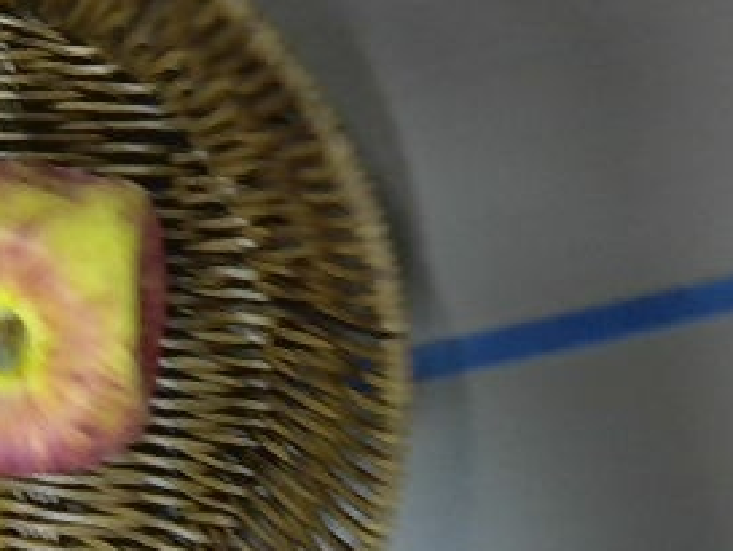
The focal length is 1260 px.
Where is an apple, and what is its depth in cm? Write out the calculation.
Position in the image: (20, 280)
Edges: (3, 474), (29, 163)
Apparent span = √((29 − 3)² + (474 − 163)²) = 312 px
Physical span ≈ 6.6 cm
Distance = focal length × physical span ÷ apparent span = 1260 × 6.6 ÷ 312 = 26.7 cm
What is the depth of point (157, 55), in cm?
30.0
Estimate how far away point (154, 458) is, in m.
0.329
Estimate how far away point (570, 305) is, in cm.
32.4
